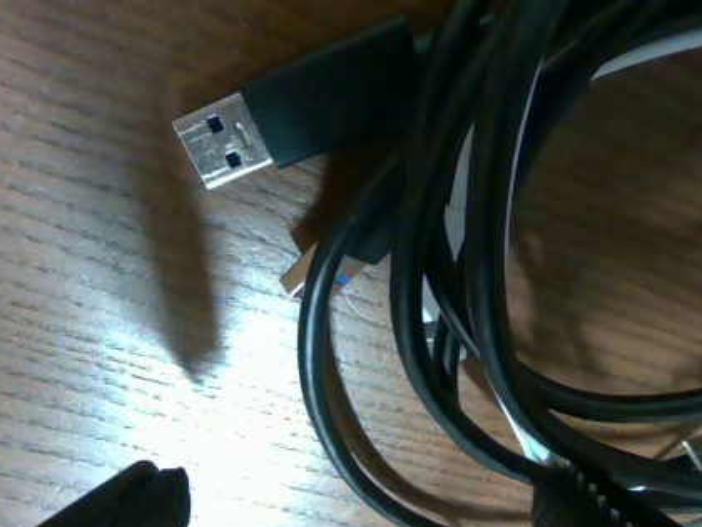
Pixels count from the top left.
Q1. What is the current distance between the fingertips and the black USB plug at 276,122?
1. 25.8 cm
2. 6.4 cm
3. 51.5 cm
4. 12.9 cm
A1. 2

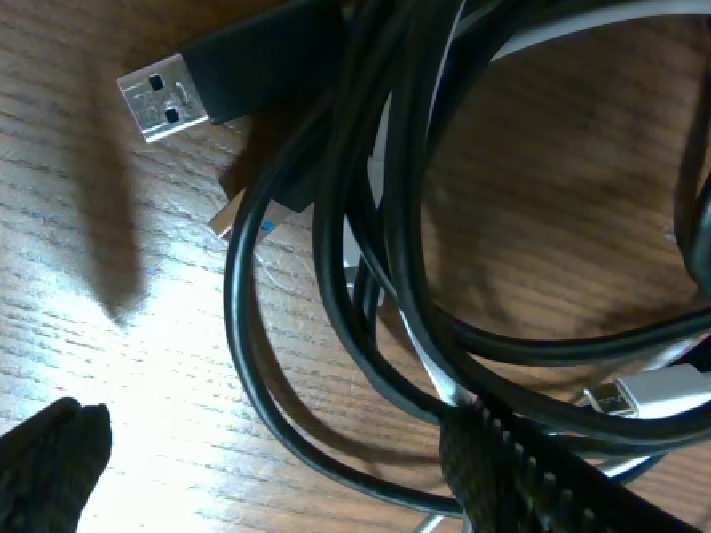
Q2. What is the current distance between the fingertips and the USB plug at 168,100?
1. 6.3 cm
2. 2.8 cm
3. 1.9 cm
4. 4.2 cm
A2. 1

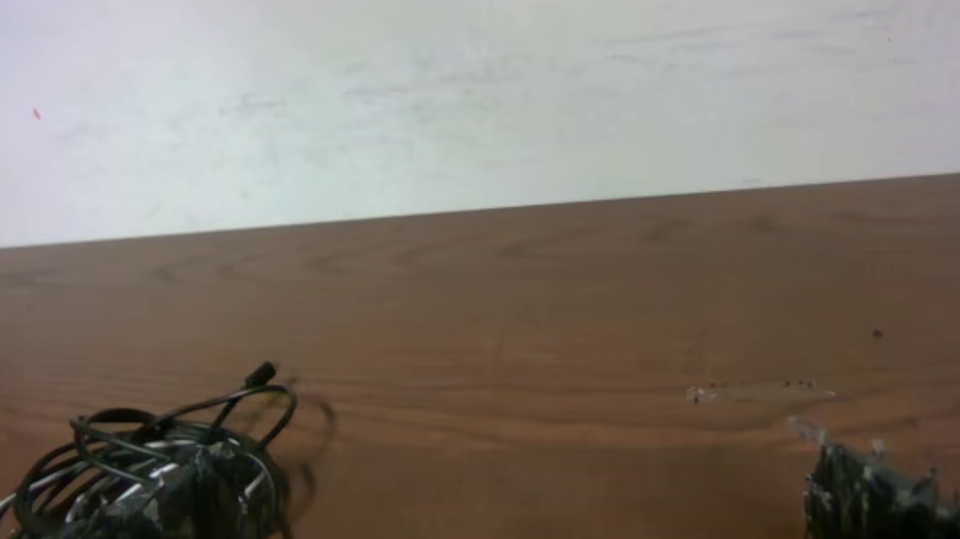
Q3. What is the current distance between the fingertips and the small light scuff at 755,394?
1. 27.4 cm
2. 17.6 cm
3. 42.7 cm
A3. 1

